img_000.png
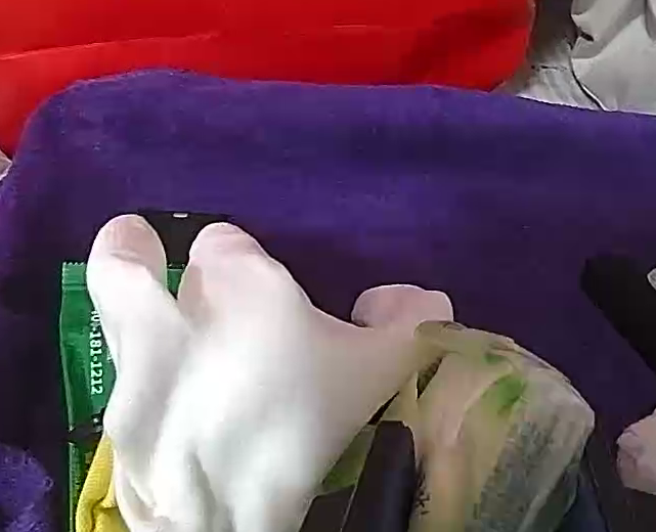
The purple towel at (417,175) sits 231 millimetres from the camera.
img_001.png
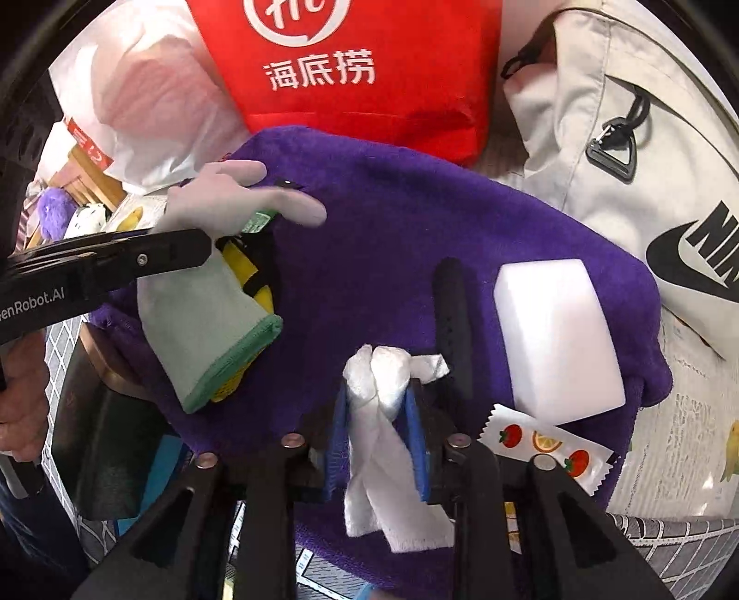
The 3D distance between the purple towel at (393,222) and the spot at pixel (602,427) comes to 175 millimetres.
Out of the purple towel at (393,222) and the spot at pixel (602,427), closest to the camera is the spot at pixel (602,427).
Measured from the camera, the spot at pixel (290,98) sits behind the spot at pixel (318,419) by 88 millimetres.
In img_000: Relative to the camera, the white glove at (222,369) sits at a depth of 123 millimetres.
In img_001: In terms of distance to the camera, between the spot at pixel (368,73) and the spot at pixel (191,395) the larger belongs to the spot at pixel (368,73).
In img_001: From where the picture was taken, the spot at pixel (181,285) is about 123 millimetres away.
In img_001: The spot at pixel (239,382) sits 137 millimetres from the camera.
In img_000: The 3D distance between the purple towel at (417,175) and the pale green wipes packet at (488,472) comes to 155 millimetres.
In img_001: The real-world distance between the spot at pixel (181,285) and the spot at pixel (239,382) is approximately 60 millimetres.
